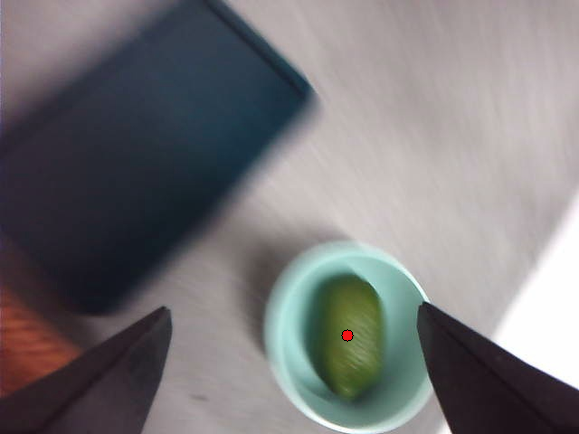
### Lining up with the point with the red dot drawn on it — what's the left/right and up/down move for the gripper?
right: 3.6 centimeters, down: 11.0 centimeters

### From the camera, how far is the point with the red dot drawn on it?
29.1 centimeters

